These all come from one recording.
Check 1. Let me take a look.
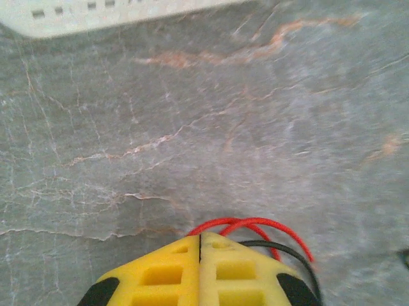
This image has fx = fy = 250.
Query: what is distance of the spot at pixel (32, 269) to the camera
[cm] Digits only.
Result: 12.1
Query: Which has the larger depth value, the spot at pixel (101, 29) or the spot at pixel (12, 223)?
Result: spot at pixel (101, 29)
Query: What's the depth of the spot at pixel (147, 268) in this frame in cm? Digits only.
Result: 6.8
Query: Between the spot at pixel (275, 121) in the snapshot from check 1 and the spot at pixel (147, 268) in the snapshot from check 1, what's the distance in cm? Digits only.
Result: 12.5
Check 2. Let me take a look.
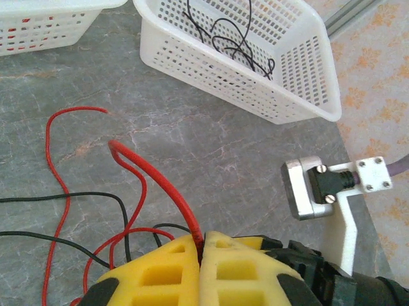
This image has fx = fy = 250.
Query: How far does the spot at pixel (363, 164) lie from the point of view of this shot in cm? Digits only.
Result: 14.7
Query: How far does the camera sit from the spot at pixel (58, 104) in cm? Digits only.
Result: 28.3
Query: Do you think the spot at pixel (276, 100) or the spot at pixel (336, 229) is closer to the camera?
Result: spot at pixel (336, 229)
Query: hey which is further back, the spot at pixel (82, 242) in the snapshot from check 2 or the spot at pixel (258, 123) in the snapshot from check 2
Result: spot at pixel (258, 123) in the snapshot from check 2
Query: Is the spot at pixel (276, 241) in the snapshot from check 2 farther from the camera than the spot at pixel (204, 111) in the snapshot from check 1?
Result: Yep.
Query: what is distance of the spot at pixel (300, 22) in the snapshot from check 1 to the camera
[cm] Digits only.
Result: 17.9
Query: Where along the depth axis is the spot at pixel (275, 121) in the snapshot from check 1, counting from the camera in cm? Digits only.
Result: 16.3
